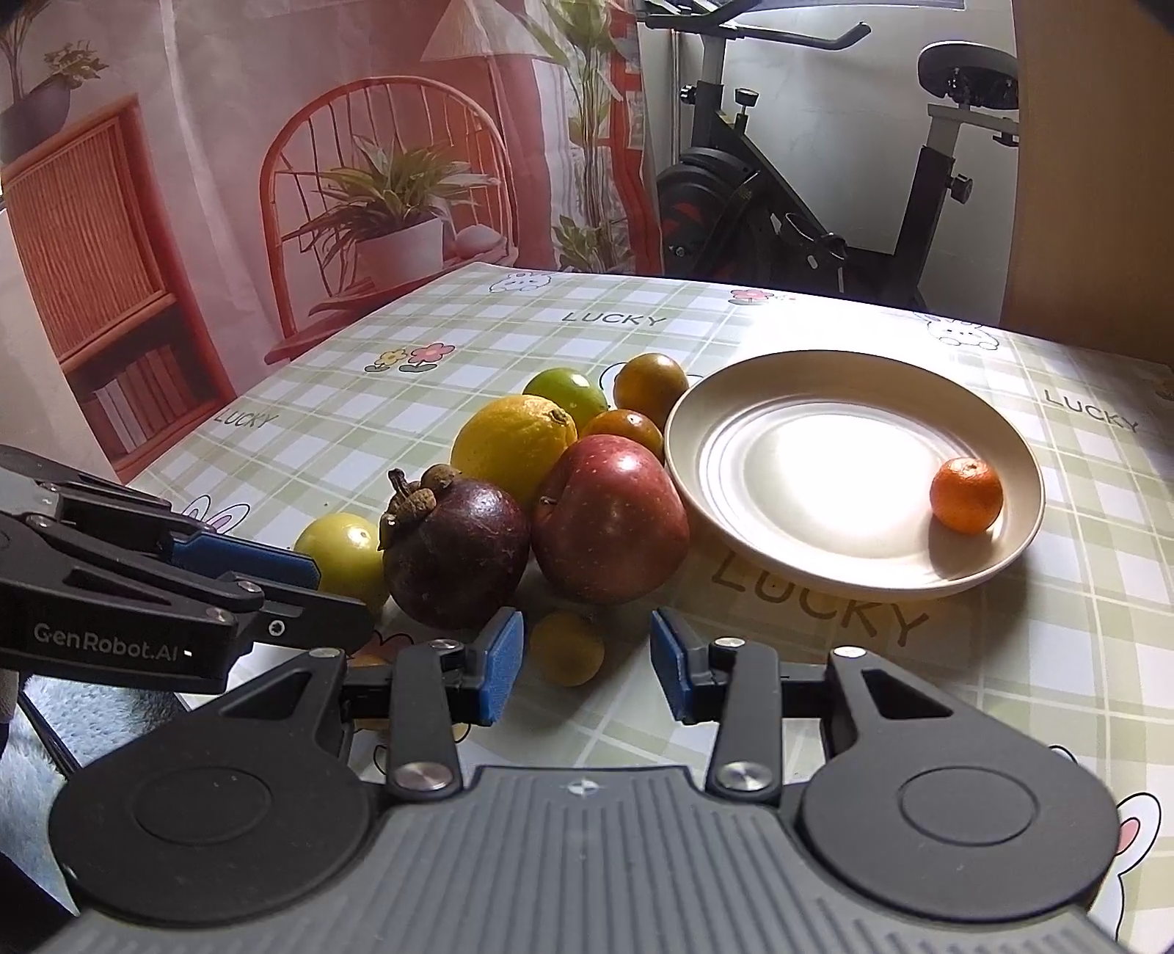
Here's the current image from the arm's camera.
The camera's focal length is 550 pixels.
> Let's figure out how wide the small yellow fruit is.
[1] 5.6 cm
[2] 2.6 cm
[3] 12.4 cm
2
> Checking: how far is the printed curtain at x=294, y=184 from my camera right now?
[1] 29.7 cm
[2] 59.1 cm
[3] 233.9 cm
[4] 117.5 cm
2
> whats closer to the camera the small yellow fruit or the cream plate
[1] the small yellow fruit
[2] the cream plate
1
